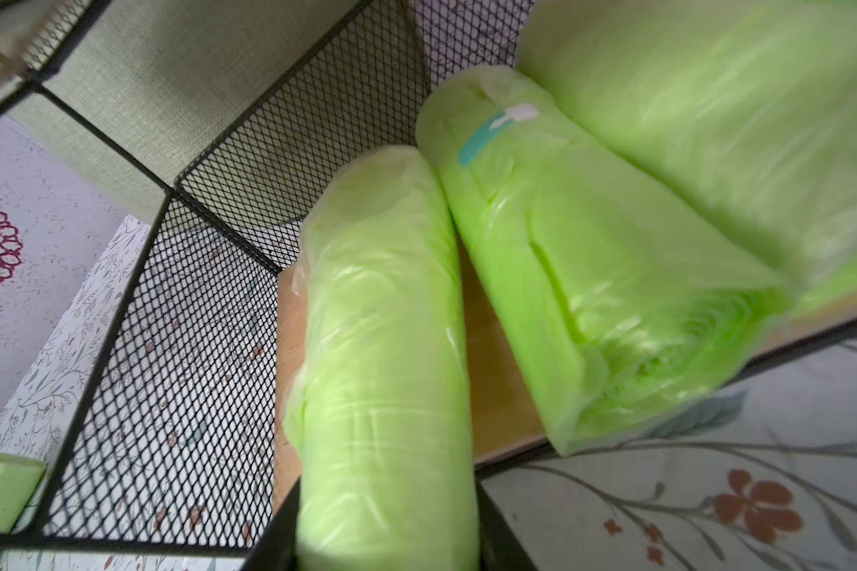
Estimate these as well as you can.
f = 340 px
Along the direction of approach, how far does the green roll seen at column 3, row 493 lie ahead of the tips?
138 millimetres ahead.
The gripper needs to line up with the green roll seen at column 3, row 493; what side-to-side move does that take?
Looks like 346 millimetres to the left.
